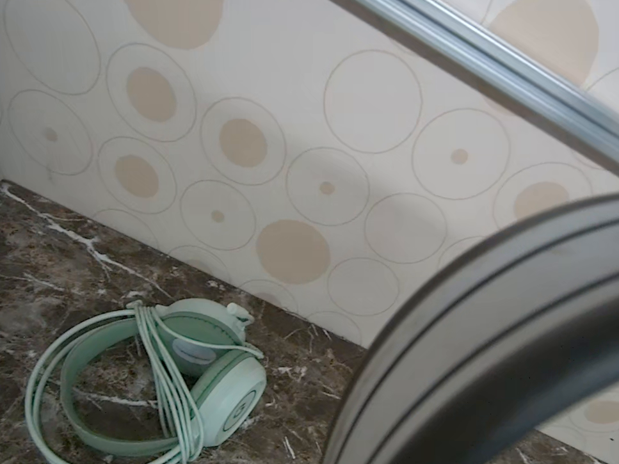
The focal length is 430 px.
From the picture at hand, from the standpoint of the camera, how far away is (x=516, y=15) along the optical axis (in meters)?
0.39

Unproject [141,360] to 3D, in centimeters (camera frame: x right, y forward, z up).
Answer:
(-19.8, 50.9, -14.5)

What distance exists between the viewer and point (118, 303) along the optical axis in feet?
1.80

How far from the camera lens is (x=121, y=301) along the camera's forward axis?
0.55 m

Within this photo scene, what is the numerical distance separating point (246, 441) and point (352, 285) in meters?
0.24

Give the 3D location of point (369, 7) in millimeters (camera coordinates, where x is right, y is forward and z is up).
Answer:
(52, 385, 178)

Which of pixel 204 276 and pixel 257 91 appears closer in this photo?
pixel 257 91

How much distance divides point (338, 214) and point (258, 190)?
0.11 metres

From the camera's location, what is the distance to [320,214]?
0.56 metres

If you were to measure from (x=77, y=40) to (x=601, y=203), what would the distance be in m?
0.55

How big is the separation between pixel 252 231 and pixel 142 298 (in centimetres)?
16.5

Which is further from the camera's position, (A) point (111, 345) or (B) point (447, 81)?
(A) point (111, 345)

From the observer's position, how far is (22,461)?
399 mm

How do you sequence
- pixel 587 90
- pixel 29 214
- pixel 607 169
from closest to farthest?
pixel 587 90, pixel 607 169, pixel 29 214

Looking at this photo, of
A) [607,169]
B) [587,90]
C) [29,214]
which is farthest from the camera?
[29,214]

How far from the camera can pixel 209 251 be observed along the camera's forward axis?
0.63m

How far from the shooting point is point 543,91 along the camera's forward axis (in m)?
0.40

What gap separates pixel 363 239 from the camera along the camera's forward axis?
56.9cm

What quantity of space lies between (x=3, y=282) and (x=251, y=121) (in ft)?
1.09

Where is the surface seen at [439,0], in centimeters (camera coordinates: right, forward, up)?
(11.4, 38.8, 18.7)

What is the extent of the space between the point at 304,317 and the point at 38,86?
43.7 centimetres

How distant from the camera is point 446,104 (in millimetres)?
451

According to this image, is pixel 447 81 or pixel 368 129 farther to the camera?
pixel 368 129
